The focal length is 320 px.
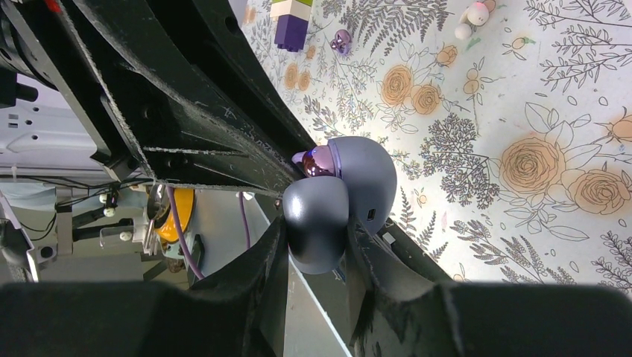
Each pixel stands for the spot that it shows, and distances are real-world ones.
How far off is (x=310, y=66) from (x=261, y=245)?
1.270 ft

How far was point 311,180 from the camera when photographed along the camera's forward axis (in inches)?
4.86

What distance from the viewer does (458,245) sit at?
10.33 inches

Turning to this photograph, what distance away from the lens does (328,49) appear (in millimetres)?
412

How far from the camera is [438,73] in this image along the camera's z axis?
0.281 meters

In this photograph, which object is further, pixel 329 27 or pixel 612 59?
pixel 329 27

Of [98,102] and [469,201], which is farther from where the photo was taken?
[469,201]

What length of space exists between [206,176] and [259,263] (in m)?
0.087

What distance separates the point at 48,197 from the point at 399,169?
806mm

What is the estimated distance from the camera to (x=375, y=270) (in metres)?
0.082

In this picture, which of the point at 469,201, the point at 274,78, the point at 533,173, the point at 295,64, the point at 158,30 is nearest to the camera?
the point at 158,30

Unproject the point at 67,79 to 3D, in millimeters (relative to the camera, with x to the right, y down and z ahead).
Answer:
(-99, -40, 125)

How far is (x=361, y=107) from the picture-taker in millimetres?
359

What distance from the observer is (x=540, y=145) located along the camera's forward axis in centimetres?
21.6

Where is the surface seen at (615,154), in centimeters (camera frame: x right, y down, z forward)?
(17.2, -1.6, 18.4)

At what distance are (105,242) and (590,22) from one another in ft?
4.319

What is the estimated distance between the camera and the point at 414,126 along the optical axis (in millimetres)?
300

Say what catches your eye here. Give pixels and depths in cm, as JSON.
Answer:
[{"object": "green-white-purple stacked block", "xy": [292, 18], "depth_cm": 43.9}, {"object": "charging case", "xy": [365, 178], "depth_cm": 13.1}]
